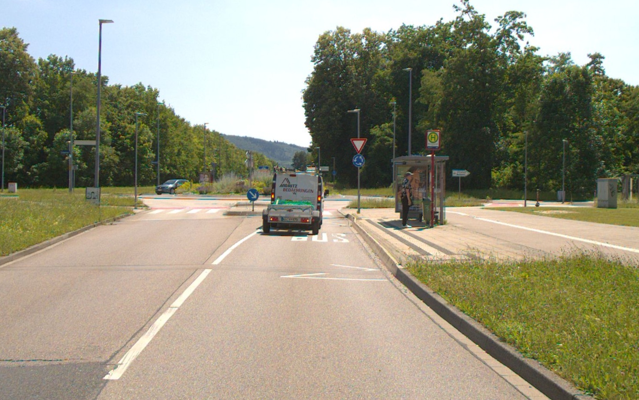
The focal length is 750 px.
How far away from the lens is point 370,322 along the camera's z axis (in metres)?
8.64

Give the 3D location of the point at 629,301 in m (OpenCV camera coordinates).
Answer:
(3.68, 1.14, 9.01)

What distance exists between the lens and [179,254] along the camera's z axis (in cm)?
1694

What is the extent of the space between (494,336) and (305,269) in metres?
7.13

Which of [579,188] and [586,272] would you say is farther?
[579,188]

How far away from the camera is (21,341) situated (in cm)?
737

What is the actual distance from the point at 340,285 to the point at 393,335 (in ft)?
13.5

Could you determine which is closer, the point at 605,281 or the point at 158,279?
the point at 605,281

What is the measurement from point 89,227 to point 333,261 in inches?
566

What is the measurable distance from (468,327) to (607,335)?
1.50m

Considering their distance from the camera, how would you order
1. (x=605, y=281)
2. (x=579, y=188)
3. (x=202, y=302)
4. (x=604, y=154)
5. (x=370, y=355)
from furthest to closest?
(x=604, y=154) > (x=579, y=188) > (x=605, y=281) > (x=202, y=302) > (x=370, y=355)

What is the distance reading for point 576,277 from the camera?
11293 mm

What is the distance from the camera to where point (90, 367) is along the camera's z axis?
20.6 feet

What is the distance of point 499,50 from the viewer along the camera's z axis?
79.8m

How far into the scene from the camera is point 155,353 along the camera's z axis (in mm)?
6790

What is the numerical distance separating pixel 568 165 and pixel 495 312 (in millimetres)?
69167

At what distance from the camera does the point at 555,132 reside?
72.5 metres

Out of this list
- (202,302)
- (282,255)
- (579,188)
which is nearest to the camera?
(202,302)

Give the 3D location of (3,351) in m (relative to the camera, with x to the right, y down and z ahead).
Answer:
(-2.91, 1.33, 6.90)

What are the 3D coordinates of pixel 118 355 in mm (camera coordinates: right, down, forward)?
(-1806, 1330, 6752)

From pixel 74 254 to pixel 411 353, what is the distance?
12075 millimetres

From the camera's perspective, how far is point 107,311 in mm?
8950

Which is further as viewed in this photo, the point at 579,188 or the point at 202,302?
the point at 579,188
